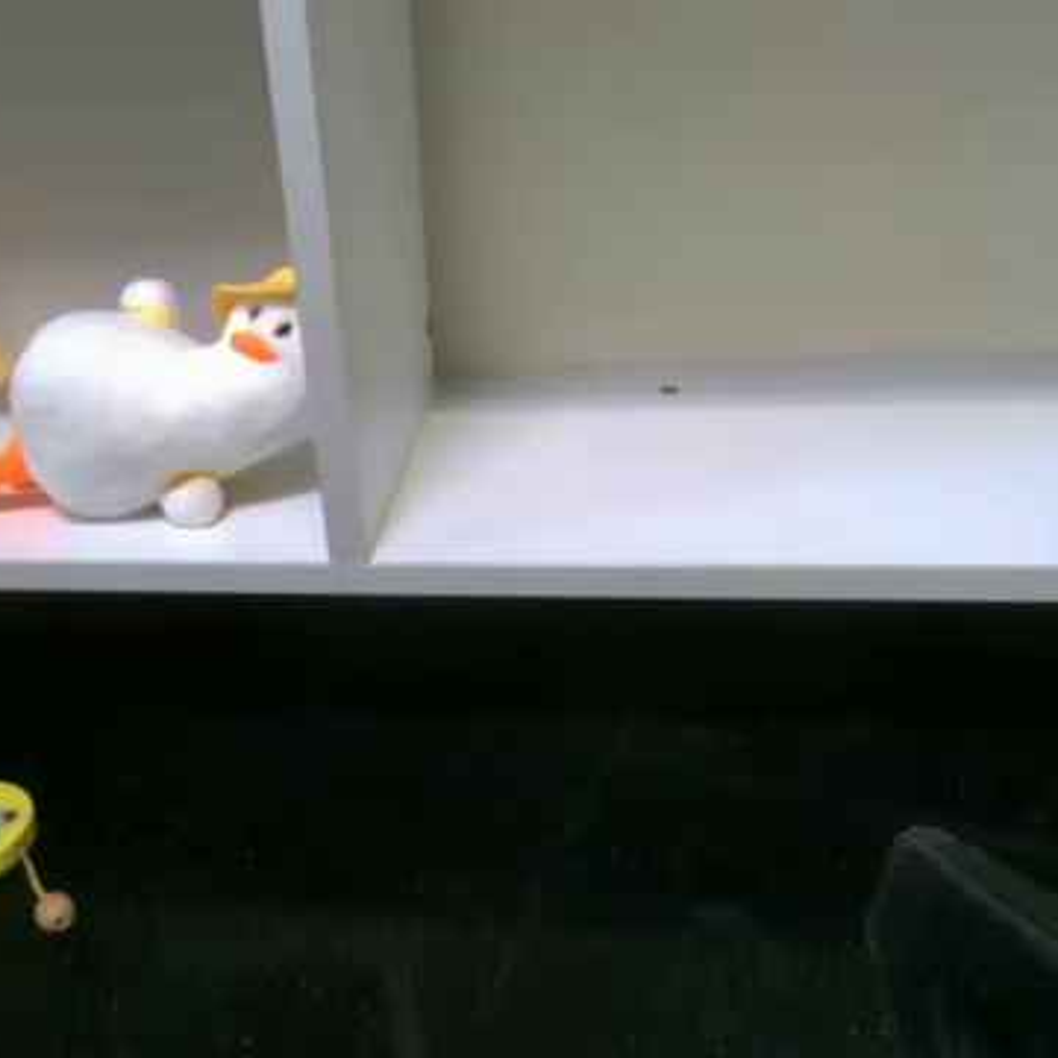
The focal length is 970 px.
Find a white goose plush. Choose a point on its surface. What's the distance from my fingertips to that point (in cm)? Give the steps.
Where the fingertips would meet: pixel (421, 834), depth ≈ 9.9 cm
White goose plush: pixel (151, 412), depth ≈ 33.3 cm
Ahead = object depth − fingertip depth = 33.3 − 9.9 = 23.4 cm
Right of the fingertips ≈ -9.3 cm
Down from the fingertips ≈ -7.4 cm
Distance = √(ahead² + right² + down²) = √(23.4² + (-9.3)² + (-7.4)²) = 26.2 cm
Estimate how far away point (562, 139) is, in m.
0.420
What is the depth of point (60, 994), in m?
0.285
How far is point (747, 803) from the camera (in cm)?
32.9
